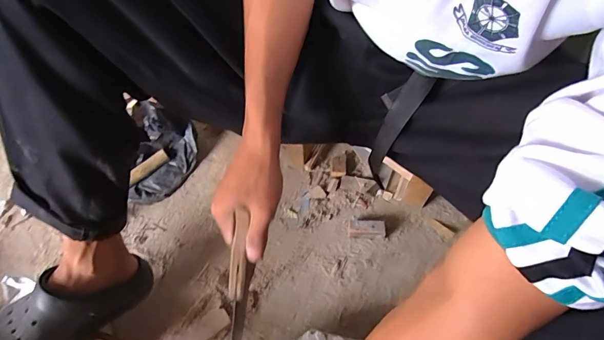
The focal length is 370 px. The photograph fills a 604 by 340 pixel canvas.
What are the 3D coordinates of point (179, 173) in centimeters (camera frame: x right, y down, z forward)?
(-26.4, 0.8, 79.5)

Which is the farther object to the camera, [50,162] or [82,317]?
[82,317]

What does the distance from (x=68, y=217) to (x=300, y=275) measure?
1.284 ft

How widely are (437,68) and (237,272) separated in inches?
11.37

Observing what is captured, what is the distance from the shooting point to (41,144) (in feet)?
1.422

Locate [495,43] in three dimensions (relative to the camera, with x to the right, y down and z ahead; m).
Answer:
(0.132, -0.086, 0.252)

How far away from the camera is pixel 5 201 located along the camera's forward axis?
0.785m

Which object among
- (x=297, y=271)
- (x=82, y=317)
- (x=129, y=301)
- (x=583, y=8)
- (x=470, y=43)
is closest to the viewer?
(x=583, y=8)

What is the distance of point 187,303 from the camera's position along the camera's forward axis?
2.206 ft

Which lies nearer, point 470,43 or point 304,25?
point 470,43

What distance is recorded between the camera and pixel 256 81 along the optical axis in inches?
15.23

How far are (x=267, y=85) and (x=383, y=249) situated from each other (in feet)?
1.452

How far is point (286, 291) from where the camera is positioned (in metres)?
0.681

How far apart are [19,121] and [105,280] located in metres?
0.263

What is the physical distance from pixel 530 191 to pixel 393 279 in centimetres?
51.1

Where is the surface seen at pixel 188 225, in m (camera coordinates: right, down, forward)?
(-0.230, 0.113, 0.748)

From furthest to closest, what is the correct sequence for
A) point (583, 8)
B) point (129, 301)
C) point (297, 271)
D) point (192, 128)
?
1. point (192, 128)
2. point (297, 271)
3. point (129, 301)
4. point (583, 8)

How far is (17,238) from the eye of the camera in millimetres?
750

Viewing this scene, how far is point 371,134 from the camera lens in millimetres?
481

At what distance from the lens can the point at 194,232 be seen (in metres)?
0.742

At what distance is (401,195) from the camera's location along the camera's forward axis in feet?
2.413

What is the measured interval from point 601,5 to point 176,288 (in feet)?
2.303

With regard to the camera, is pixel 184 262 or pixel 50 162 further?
pixel 184 262
